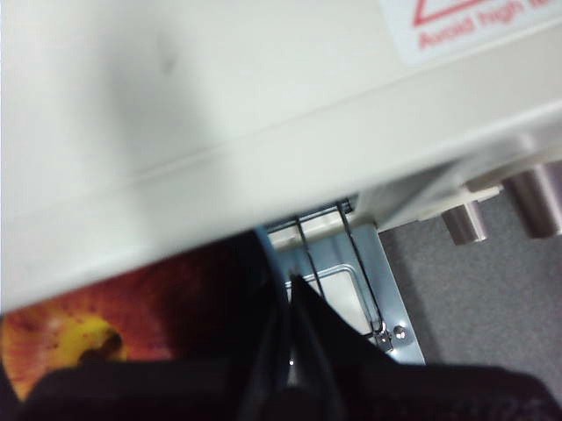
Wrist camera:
Prompt: How far away does the apple located at (96, 324) sit from the point where this was shot?
Response: 4.3 in

Prompt: Along the viewing direction, how far away is pixel (97, 136)?
Response: 2.5 in

Prompt: Tell me how far into the scene pixel (352, 322) sits, measured from the camera.
Response: 8.7 in

Prompt: From where this photo was taken, how far away is pixel (212, 136)?
Response: 2.4 in

Prompt: Give an estimate of the distance between the apple located at (96, 324) and pixel (113, 144).
Response: 2.7 in

Prompt: is pixel (482, 377) closer than 3 in to the camera
Response: Yes

Prompt: Seen from the camera, which is farther off, pixel (113, 144) or pixel (117, 321)?
Response: Pixel (117, 321)

Prompt: For the log: distance between pixel (514, 138) and pixel (482, 377)?
Response: 1.4 in

